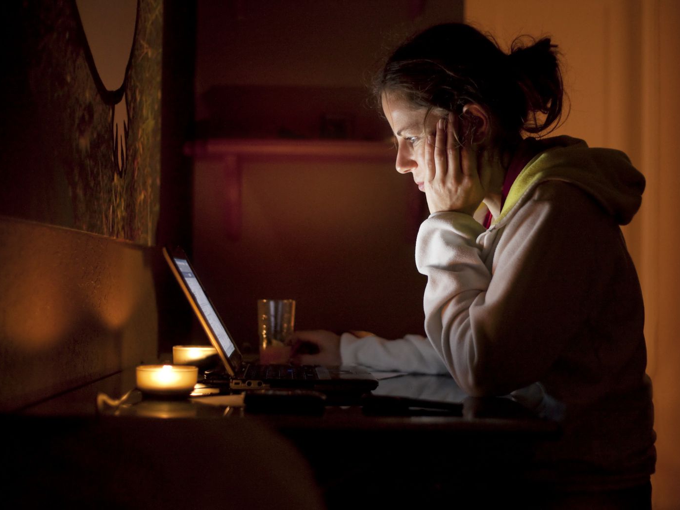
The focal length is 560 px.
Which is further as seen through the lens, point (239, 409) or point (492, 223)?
point (492, 223)

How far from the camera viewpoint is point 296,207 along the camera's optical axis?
80.2 inches

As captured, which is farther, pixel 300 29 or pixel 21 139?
pixel 300 29

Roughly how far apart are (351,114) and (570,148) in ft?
3.78

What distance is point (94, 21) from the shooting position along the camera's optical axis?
97 cm

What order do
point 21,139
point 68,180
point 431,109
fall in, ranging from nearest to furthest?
point 21,139
point 68,180
point 431,109

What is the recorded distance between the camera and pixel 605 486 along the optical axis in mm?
850

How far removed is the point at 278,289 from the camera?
2.02m

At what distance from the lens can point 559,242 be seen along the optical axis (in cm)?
86

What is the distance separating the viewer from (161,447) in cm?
65

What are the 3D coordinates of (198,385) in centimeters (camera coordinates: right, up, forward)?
(-25, -23, 98)

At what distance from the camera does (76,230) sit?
91 centimetres

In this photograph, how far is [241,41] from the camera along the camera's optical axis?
205 centimetres

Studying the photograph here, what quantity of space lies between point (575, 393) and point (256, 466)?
53cm

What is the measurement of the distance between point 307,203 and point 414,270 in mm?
457

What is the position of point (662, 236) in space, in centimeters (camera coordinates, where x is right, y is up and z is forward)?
(125, 7, 219)

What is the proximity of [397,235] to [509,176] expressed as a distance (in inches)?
36.1

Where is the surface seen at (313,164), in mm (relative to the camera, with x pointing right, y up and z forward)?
(-96, 328, 2042)

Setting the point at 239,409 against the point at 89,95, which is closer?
the point at 239,409

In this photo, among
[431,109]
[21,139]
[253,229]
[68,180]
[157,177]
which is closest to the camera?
[21,139]

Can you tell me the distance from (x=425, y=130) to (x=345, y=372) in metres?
0.53

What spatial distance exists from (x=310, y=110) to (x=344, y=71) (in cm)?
19

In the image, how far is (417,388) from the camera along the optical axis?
106 centimetres
